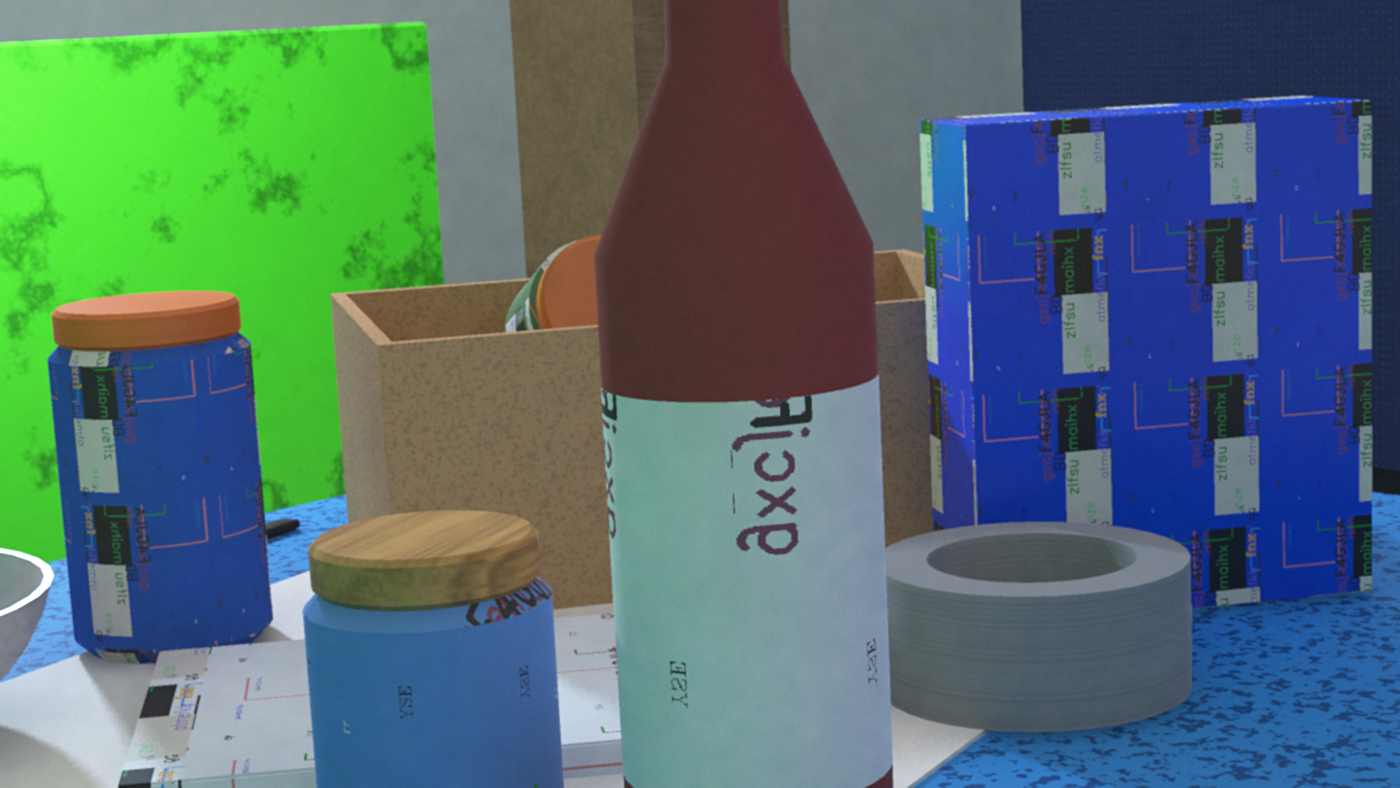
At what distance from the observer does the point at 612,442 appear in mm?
626

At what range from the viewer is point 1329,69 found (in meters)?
4.95

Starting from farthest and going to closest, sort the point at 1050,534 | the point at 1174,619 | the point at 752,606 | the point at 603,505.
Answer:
the point at 603,505 > the point at 1050,534 > the point at 1174,619 > the point at 752,606

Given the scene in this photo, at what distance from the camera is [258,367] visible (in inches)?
94.79

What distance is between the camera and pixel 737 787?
24.34 inches

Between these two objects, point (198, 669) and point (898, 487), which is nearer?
point (198, 669)

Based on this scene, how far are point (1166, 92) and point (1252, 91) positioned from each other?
25.5cm

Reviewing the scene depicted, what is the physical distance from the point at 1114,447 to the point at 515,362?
0.25 meters

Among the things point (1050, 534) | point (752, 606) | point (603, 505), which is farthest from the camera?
point (603, 505)

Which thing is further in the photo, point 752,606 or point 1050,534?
point 1050,534

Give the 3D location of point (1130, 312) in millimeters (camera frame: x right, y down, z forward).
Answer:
(170, -32, 918)

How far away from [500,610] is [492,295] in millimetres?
515

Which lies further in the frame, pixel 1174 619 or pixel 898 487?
pixel 898 487

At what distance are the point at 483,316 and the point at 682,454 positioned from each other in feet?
1.87

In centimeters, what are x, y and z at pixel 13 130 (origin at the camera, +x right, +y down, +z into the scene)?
(-64.6, -24.8, 218.6)

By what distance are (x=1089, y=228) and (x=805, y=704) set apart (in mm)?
351

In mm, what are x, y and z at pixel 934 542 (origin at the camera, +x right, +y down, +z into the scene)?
(88, 56, 875)

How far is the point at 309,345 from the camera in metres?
2.45

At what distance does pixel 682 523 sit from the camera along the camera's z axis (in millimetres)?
610

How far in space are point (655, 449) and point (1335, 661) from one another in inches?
14.50

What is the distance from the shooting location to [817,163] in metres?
0.61

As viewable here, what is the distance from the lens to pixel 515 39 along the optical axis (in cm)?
390.6

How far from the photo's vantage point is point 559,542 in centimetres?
99.0
